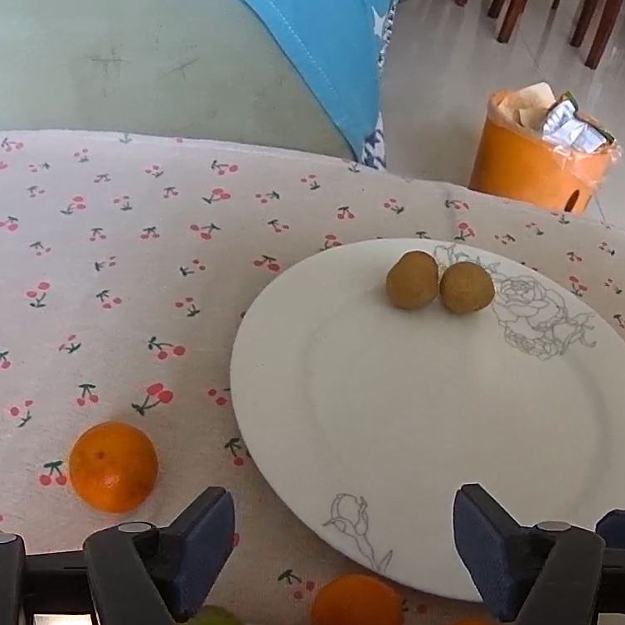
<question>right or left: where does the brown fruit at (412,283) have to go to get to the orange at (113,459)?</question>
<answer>left</answer>
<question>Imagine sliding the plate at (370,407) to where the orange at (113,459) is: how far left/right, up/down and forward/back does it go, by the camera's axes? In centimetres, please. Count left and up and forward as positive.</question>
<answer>(+9.0, -1.4, -6.1)</answer>
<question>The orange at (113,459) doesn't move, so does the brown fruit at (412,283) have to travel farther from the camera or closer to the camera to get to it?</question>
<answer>closer</answer>
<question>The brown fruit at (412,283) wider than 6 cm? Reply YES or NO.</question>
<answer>NO</answer>
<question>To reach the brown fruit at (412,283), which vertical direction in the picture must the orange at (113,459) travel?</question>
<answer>up</answer>
